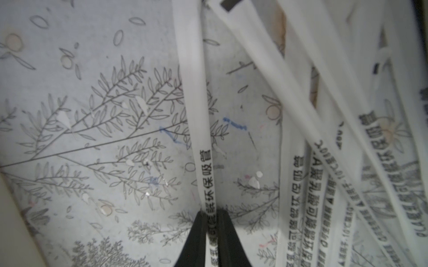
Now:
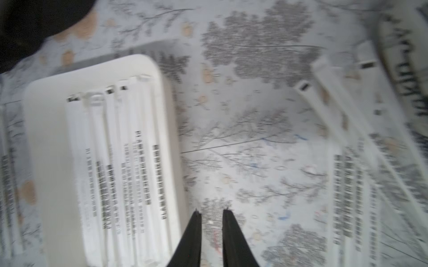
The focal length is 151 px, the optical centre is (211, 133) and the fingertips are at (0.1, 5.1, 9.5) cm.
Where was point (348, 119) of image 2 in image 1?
[320, 82]
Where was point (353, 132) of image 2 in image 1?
[328, 109]
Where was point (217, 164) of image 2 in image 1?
[82, 184]
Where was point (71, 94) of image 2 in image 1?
out of view
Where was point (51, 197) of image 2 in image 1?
out of view
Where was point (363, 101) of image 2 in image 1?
[356, 44]
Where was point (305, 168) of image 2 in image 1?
[243, 179]
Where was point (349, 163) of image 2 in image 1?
[316, 170]
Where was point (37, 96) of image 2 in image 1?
out of view
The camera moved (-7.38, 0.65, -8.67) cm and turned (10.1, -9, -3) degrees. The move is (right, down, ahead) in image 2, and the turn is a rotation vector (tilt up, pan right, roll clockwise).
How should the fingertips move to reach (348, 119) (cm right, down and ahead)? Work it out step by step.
In image 1: (320, 82)
Lens distortion: small
Corrected for the turn = (320, 82) rotated by (-10.1, 9, 3) degrees = (357, 112)
Parallax in x = 357 - 348 = 9 px, too small to triangulate
Depth by eye ≈ 15.2 cm
Right of the camera ≈ 13.9 cm
Down from the camera ≈ -1.3 cm
From the fingertips = (right, down, depth) - fingertips = (13.9, -1.3, 15.2) - (0.1, 5.1, 9.5) = (13.8, -6.4, 5.7) cm
Between the fingers? no
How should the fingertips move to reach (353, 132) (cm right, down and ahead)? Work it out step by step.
In image 1: (328, 109)
Lens distortion: small
Corrected for the turn = (328, 109) rotated by (-10.1, 9, 3) degrees = (371, 142)
Parallax in x = 371 - 353 = 18 px
Pixels from centre = 371 - 211 = 160 px
Depth = (focal length * move right - pixels from centre * move ahead) / parallax = (151 * (-7.38) - 160 * (-8.67)) / 18 = (-1114.38 - (-1387.2)) / 18 = 272.82 / 18 = 15.2 cm
Right of the camera = (x - centre x) * depth / focal length = (353 - 211) * 15.2 / 151 = 14.3 cm
Down from the camera = (y - centre y) * depth / focal length = (132 - 133) * 15.2 / 151 = -0.1 cm
From the fingertips = (right, down, depth) - fingertips = (14.3, -0.1, 15.2) - (0.1, 5.1, 9.5) = (14.2, -5.2, 5.7) cm
Between the fingers? no
